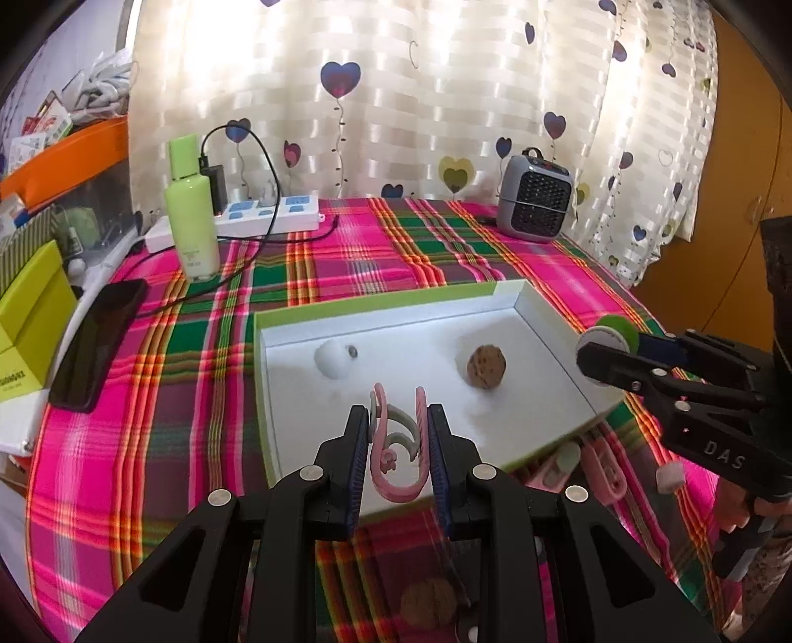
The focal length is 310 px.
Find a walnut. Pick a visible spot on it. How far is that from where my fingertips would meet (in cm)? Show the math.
Where the fingertips would meet: pixel (395, 416), depth: about 13.1 cm
Walnut: pixel (486, 367), depth: about 20.4 cm
Ahead = object depth - fingertip depth = 20.4 - 13.1 = 7.3 cm
Right of the fingertips: about 6.3 cm
Down from the fingertips: about -1.3 cm
Total distance = sqrt(ahead^2 + right^2 + down^2) = sqrt(7.3^2 + 6.3^2 + (-1.3)^2) = 9.7 cm
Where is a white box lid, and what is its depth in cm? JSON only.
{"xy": [396, 317], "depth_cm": 24.6}
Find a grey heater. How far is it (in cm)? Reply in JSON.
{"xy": [535, 201], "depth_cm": 38.4}
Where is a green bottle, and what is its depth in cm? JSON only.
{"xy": [191, 213], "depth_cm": 22.3}
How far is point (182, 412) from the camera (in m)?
0.171
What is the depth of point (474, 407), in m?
0.206
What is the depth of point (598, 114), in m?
0.391
